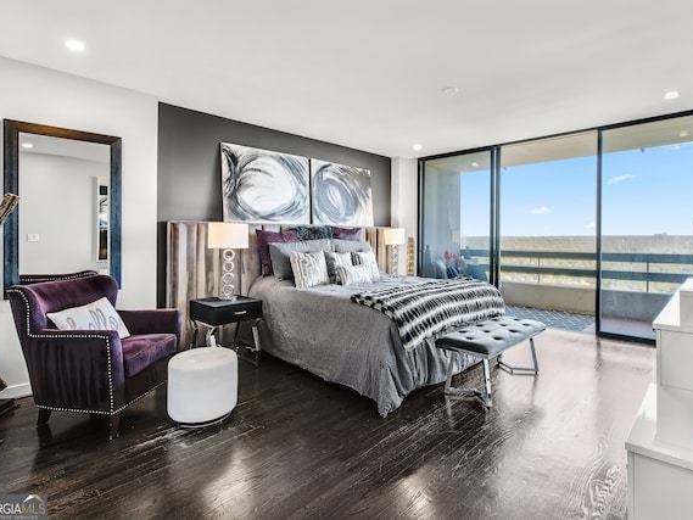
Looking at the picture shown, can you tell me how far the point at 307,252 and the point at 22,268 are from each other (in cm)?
248

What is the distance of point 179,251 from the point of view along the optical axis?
396cm

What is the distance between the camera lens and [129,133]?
3673 millimetres

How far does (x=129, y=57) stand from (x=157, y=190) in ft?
4.23

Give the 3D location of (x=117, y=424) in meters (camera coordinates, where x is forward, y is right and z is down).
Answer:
(2.44, -1.43, 1.03)

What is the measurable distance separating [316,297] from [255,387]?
919mm

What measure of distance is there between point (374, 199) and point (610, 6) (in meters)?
4.28

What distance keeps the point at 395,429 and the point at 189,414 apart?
134 cm

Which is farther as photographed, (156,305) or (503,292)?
(503,292)

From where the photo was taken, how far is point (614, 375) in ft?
11.1

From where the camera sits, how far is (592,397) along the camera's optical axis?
9.68ft

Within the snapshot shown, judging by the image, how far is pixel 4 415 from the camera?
2.77 meters

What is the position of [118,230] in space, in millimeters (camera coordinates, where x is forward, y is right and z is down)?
(3595, -2086, -269)

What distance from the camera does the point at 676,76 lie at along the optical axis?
3.17 metres

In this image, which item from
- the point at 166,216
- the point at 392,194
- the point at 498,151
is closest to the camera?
the point at 166,216

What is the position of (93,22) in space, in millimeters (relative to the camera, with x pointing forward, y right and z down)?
(2554, -1645, -1546)

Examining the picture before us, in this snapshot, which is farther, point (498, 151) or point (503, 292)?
point (503, 292)

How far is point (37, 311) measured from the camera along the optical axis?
249 cm

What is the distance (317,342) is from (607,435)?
2201mm

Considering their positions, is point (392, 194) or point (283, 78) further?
point (392, 194)

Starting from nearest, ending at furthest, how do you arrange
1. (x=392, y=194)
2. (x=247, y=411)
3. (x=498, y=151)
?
(x=247, y=411) < (x=498, y=151) < (x=392, y=194)

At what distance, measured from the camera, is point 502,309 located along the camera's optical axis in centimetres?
395

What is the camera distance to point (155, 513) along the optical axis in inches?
68.6
